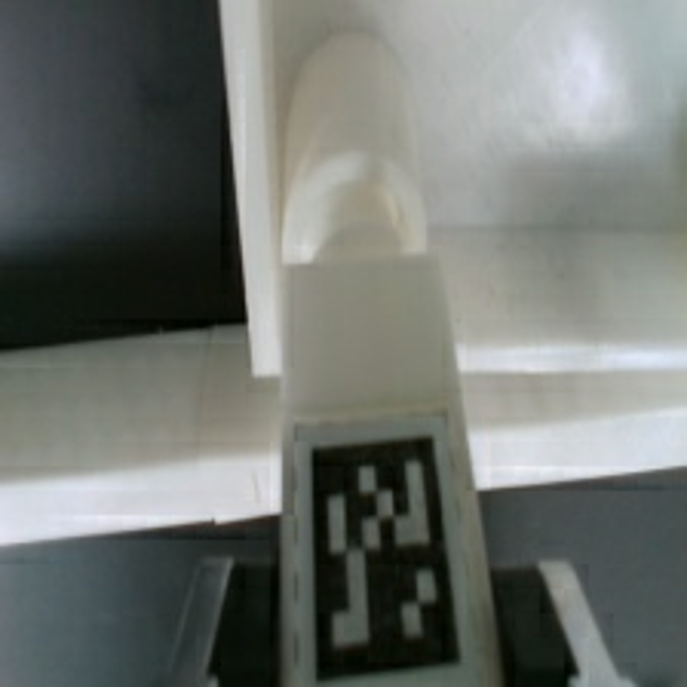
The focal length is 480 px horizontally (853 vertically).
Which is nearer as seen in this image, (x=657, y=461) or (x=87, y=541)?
(x=657, y=461)

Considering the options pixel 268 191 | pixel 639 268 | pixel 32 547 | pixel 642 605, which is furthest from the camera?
pixel 642 605

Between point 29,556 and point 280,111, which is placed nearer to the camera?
point 280,111

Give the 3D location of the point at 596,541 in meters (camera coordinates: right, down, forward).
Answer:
(0.127, 0.059, 0.250)

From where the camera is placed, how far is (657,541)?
0.254 meters

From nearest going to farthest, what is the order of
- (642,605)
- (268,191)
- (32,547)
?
(268,191)
(32,547)
(642,605)

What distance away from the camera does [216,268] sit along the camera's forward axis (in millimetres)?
150

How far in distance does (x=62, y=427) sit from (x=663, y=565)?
0.293 meters

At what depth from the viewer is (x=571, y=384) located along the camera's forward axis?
0.142 meters

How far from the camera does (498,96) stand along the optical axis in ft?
0.402

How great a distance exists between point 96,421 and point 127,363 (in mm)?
14

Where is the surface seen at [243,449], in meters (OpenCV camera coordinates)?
(-0.032, 0.019, 0.146)

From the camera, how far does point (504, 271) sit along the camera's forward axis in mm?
150

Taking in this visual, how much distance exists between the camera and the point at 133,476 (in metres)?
0.145

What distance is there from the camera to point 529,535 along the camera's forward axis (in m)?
0.242

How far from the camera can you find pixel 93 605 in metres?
0.254

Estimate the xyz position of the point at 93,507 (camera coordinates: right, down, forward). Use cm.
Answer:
(-7.9, 2.9, 15.0)

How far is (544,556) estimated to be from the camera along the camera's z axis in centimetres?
25.5

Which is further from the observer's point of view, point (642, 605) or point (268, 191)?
point (642, 605)

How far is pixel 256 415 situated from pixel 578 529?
17.5 cm

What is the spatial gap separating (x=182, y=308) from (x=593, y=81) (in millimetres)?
124

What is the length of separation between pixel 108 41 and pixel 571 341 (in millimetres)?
133

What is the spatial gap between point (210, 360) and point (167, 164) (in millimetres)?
40
